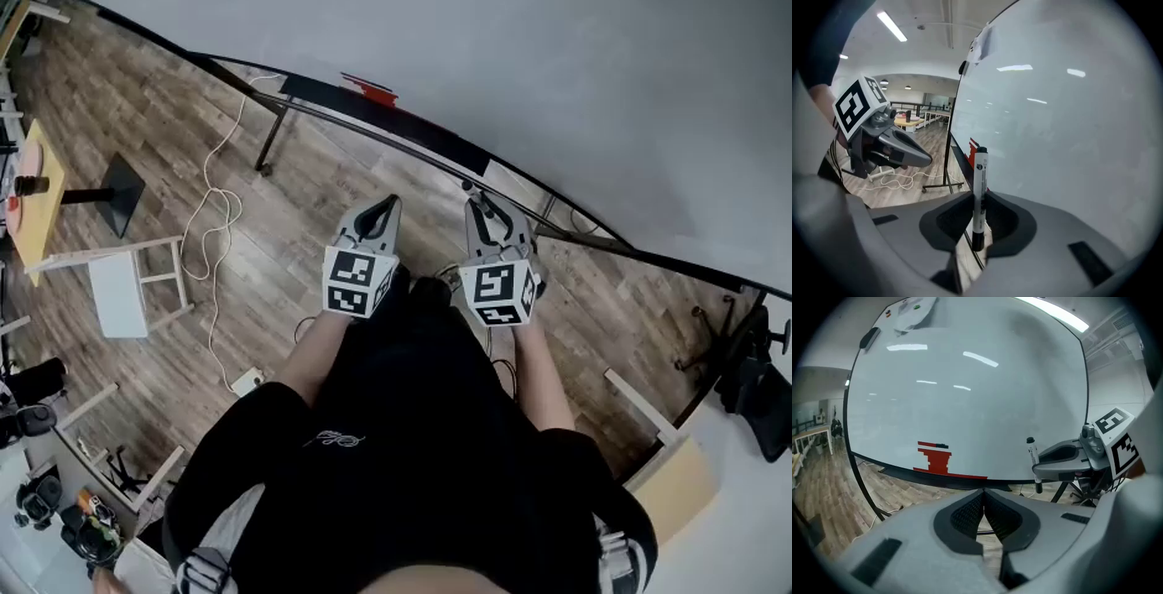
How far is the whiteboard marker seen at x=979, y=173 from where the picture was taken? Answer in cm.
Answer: 10.5 centimeters
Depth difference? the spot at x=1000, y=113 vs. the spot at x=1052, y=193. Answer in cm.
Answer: 11.7 centimeters
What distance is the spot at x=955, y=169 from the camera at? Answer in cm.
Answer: 159.5 centimeters
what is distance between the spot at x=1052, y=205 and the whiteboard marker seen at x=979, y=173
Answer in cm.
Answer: 13.5 centimeters
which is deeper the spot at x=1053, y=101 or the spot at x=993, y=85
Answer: The spot at x=993, y=85
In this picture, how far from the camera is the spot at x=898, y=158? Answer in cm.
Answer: 11.4 centimeters
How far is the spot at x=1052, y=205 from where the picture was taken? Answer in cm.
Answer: 10.3 centimeters
